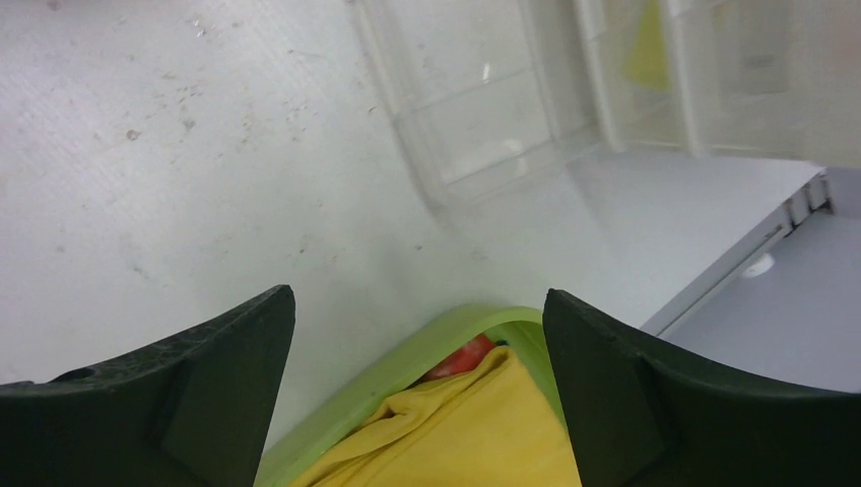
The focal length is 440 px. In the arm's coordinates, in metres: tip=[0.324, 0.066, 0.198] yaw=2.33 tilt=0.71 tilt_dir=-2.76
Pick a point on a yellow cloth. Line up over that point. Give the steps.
Yellow cloth: pixel (467, 430)
Going straight down, the gripper lands at: (345, 212)
Offset right in the picture ≈ 0.065 m
Offset up in the picture ≈ -0.140 m
Picture right, in the arm's axes = (cos(yaw), sin(yaw)) = (cos(2.33), sin(2.33)) = (-0.688, 0.725)
Picture up, in the arm's axes = (-sin(yaw), cos(yaw)) = (-0.725, -0.688)
Move = offset right × picture right + offset up × picture up = 0.065 × (-0.688, 0.725) + (-0.140) × (-0.725, -0.688) = (0.057, 0.143) m
Goal = tip + move = (0.324, 0.066) + (0.057, 0.143) = (0.381, 0.209) m
Distance to move = √(0.057² + 0.143²) = 0.154 m
Lined up to begin with (within 0.02 m)? 0.154 ≥ 0.02, so no
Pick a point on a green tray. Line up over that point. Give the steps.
Green tray: pixel (425, 352)
Going straight down, the gripper lands at: (345, 212)
Offset right in the picture ≈ 0.043 m
Offset up in the picture ≈ -0.091 m
Picture right, in the arm's axes = (cos(yaw), sin(yaw)) = (cos(2.33), sin(2.33)) = (-0.688, 0.725)
Picture up, in the arm's axes = (-sin(yaw), cos(yaw)) = (-0.725, -0.688)
Move = offset right × picture right + offset up × picture up = 0.043 × (-0.688, 0.725) + (-0.091) × (-0.725, -0.688) = (0.036, 0.094) m
Goal = tip + move = (0.324, 0.066) + (0.036, 0.094) = (0.360, 0.160) m
Distance to move = √(0.036² + 0.094²) = 0.101 m
Lined up to begin with (within 0.02 m)? 0.101 ≥ 0.02, so no
